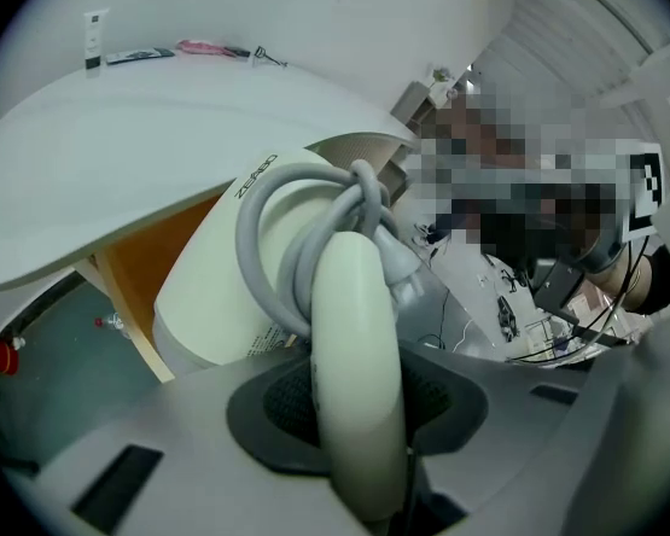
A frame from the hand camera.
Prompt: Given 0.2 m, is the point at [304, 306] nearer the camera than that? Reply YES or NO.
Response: YES.

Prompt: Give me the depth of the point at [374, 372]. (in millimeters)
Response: 71

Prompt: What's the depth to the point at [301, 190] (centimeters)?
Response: 9.5

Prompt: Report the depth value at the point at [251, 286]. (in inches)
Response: 3.0

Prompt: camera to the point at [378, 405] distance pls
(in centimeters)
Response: 6.8

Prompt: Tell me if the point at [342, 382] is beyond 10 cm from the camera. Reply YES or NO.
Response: NO.

